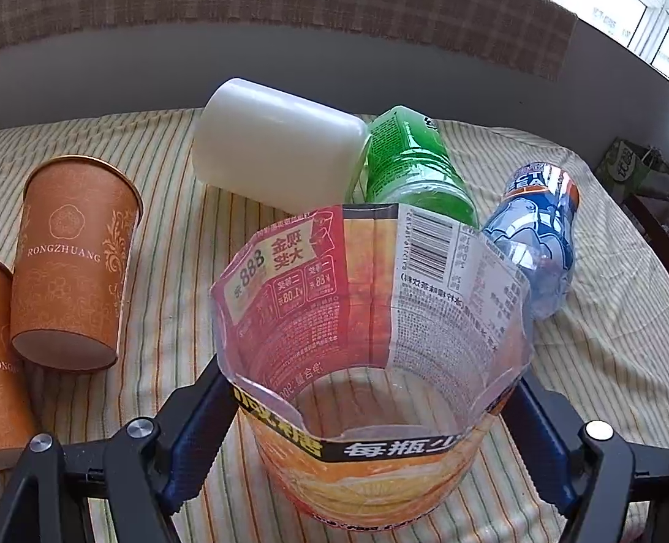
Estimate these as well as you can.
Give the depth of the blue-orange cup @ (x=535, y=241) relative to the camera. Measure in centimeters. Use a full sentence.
In camera coordinates, the blue-orange cup @ (x=535, y=241) has a depth of 18.0cm.
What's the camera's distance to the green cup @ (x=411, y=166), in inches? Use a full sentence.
The distance between the lens and the green cup @ (x=411, y=166) is 8.2in.
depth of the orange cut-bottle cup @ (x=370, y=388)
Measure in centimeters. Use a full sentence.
From where the picture was taken, the orange cut-bottle cup @ (x=370, y=388) is about 16.7cm away.
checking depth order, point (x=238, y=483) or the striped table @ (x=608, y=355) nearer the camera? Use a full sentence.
The nearer to the camera, of point (x=238, y=483) and the striped table @ (x=608, y=355), is point (x=238, y=483).
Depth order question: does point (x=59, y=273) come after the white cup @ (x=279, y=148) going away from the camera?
no
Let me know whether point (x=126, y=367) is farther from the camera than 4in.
yes
